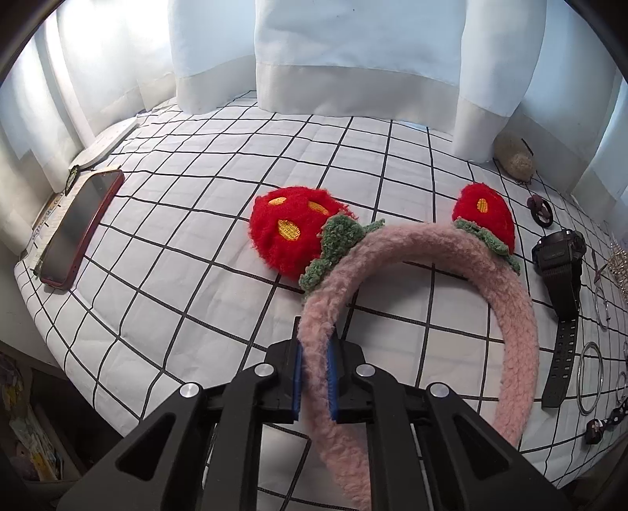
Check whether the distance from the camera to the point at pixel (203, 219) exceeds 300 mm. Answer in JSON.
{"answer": false}
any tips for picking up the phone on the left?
Grip it gently by its side edges and avoid pressing on the screen.
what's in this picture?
A black gripper is at a pink fuzzy headband with red and green knitted decorations, with a phone to the left, a black watch and some small accessories to the right, and white curtains behind.
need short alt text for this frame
A gripper reaches for a fuzzy headband on a table with a white and black grid cloth.
